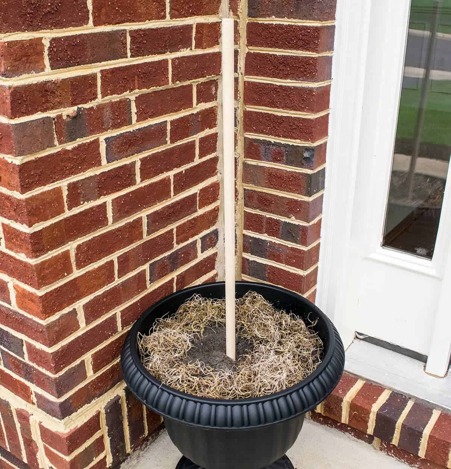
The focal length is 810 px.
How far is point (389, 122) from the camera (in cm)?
202.6
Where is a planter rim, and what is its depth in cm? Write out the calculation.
Pixel: (233, 407)
Edges: (126, 382), (339, 377)
Apparent size = sqrt((339 - 126)**2 + (382 - 377)**2) = 213 px
Real size ~ 44.5 cm
Distance = focal length * real size / apparent size = 810 * 44.5 / 213 = 169.2 cm
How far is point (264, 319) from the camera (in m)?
1.979
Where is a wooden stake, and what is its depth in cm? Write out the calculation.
Pixel: (229, 177)
Edges: (227, 18), (231, 358)
Apparent size = sqrt((231 - 227)**2 + (358 - 18)**2) = 340 px
Real size ~ 70.1 cm
Distance = focal length * real size / apparent size = 810 * 70.1 / 340 = 167.0 cm
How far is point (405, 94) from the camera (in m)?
2.008
